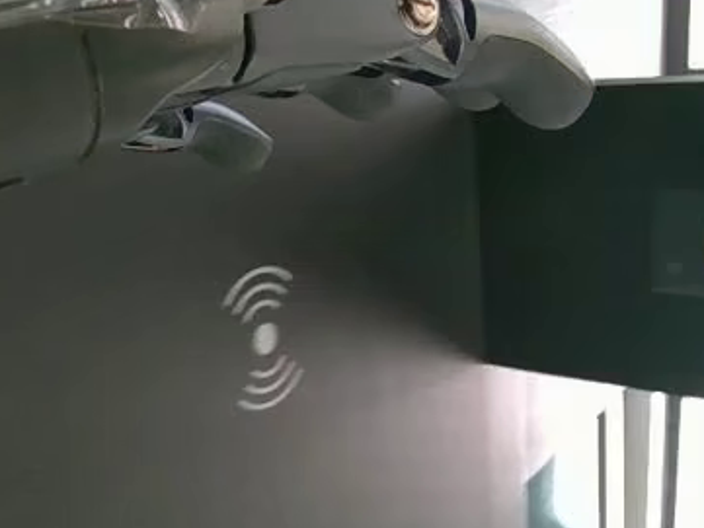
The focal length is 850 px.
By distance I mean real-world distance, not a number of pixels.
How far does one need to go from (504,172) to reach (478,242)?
1.78 inches

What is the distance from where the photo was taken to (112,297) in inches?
11.24

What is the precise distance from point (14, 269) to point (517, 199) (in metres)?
0.298

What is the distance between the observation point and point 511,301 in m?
0.494

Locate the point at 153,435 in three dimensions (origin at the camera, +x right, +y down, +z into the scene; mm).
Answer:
(-72, 62, 304)

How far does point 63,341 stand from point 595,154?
0.291 meters

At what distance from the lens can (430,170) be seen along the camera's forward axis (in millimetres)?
456

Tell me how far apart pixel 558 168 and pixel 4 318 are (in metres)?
0.305

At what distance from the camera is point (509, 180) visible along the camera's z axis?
0.479 metres

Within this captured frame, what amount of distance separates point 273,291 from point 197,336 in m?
0.046

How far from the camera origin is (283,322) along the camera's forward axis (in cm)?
36.2

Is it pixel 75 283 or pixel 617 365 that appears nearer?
pixel 75 283

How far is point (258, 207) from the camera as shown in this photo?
344 mm

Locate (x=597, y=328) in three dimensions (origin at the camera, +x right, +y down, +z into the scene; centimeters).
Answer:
(13.6, 3.6, 46.2)

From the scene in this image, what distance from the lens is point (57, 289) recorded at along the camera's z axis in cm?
26.7

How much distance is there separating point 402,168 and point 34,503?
245 mm

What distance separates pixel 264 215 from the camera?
34.8cm

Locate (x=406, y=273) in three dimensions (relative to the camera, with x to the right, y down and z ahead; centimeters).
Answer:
(2.9, 0.6, 44.3)

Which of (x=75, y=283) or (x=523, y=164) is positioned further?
(x=523, y=164)

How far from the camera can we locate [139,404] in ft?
0.979
